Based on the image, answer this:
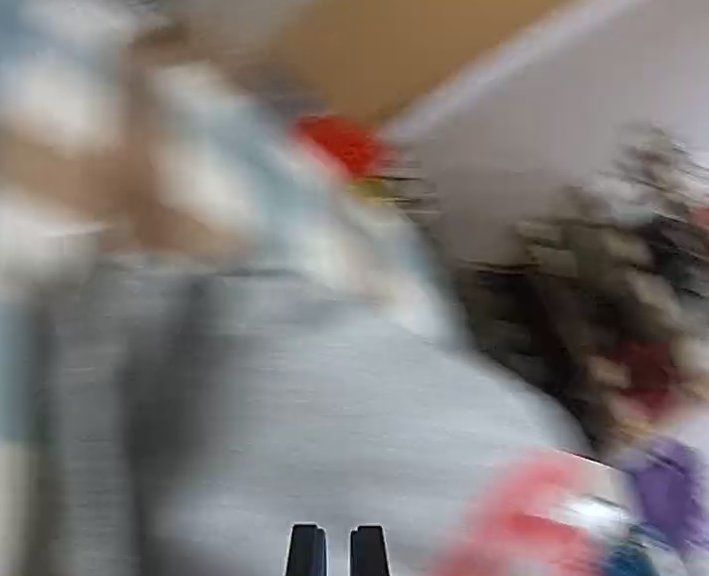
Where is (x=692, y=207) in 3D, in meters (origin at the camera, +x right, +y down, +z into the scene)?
(0.813, -0.222, 1.316)

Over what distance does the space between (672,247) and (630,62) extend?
0.916 m

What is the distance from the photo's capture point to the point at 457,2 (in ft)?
6.488

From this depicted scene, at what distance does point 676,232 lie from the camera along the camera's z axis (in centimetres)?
131.7

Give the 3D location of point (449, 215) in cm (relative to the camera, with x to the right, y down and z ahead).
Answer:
(32.7, -25.4, 208.5)

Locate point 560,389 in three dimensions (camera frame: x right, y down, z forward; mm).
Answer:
(504, 235, 1421)

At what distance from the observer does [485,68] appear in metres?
2.235

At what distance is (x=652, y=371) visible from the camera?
1286 millimetres

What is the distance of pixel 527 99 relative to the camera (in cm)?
207.8

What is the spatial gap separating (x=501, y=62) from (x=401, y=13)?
0.462 meters

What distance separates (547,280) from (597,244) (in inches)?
6.36

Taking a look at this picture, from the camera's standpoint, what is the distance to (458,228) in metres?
2.043

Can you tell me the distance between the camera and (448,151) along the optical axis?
7.205ft

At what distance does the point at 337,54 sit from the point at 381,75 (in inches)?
8.03

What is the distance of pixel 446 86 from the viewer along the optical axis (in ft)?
7.535

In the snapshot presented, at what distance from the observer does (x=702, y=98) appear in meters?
1.677

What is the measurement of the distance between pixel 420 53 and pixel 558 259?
1048 mm
